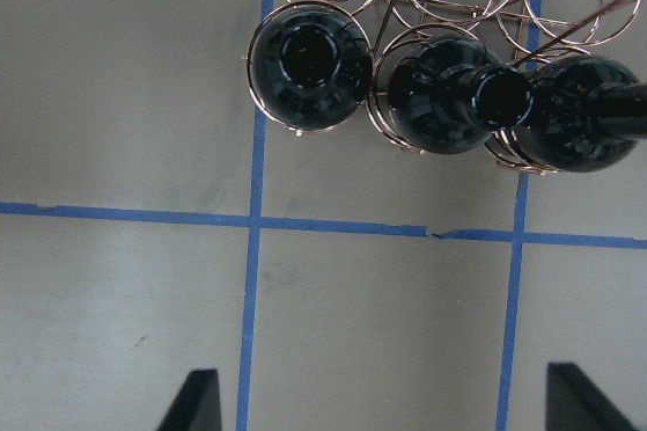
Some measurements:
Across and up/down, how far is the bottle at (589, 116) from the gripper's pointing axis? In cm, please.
right by 12.7 centimeters / up by 8.0 centimeters
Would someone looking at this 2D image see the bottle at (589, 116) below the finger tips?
no
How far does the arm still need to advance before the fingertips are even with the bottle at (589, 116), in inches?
5.7 inches
